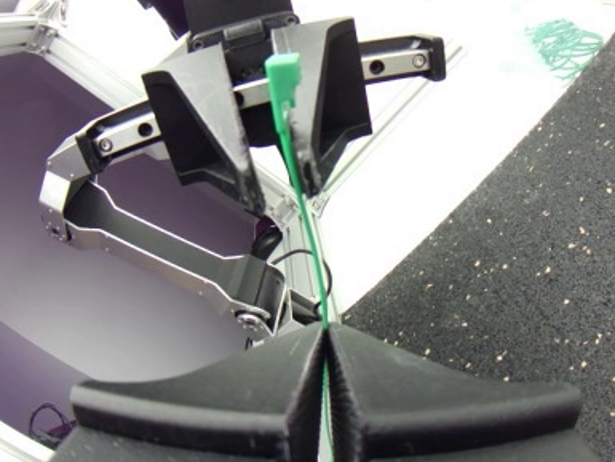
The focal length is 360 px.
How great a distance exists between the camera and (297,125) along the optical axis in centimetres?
9.1

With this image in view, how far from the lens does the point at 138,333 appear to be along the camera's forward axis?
146.0 centimetres

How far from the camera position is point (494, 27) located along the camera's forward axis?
0.537 meters

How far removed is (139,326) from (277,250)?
1033 millimetres

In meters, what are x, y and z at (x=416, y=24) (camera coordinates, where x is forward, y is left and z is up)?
(0.652, -0.222, 0.436)

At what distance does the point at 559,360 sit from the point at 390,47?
0.258m

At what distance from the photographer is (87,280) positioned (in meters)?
1.445

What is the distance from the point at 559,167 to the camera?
317mm

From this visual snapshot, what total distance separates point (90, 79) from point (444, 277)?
0.739m

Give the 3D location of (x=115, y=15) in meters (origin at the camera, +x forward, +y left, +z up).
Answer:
(0.579, 0.404, 0.444)

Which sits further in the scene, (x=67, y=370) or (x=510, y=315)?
(x=67, y=370)

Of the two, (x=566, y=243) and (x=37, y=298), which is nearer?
(x=566, y=243)

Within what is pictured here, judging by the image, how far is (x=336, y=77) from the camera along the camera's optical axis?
13.3 cm

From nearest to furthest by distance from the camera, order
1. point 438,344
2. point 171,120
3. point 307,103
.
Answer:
point 307,103 → point 171,120 → point 438,344

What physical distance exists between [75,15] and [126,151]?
0.731 metres

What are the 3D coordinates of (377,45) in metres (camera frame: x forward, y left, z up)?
(0.143, -0.030, 0.082)

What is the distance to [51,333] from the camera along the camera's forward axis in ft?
3.698

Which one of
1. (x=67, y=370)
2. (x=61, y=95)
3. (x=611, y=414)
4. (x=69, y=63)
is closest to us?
(x=611, y=414)

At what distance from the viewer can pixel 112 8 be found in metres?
0.570

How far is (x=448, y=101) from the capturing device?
1.982ft

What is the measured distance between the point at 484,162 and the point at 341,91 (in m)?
0.379

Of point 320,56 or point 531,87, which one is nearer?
point 320,56

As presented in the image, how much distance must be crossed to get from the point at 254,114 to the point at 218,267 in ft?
1.021
